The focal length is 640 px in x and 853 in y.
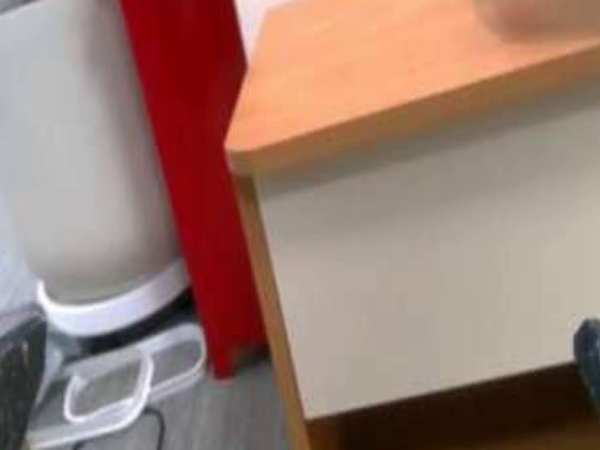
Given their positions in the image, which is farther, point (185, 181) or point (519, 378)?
point (185, 181)

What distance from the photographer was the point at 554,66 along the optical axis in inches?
14.05

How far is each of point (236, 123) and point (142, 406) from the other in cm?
69.0

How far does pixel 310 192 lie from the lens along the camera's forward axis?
1.291 feet

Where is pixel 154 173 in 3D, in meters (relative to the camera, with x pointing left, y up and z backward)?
(0.247, 0.064, -1.081)

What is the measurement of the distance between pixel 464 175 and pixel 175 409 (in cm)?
71.8

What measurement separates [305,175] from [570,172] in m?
0.153

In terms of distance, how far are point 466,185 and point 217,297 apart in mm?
659

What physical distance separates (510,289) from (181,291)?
83.2 cm

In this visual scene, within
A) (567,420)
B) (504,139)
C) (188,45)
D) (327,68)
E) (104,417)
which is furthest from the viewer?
(104,417)

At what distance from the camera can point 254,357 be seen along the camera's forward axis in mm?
1045

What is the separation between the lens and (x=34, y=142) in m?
0.995

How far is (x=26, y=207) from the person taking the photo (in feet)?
3.444

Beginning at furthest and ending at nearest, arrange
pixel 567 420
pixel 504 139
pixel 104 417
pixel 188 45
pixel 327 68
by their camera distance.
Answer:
1. pixel 104 417
2. pixel 188 45
3. pixel 567 420
4. pixel 327 68
5. pixel 504 139

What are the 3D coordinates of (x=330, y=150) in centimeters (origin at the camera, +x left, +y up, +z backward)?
(-1.6, 3.1, -37.5)

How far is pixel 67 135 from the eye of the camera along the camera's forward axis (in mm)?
995

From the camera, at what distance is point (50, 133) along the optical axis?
99.0cm

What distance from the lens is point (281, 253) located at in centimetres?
41.0

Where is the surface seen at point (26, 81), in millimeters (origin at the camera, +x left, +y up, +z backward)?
(412, 162, -961)

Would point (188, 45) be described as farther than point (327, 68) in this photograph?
Yes

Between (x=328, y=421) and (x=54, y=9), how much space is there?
2.093 feet

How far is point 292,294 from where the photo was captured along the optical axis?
0.419 meters
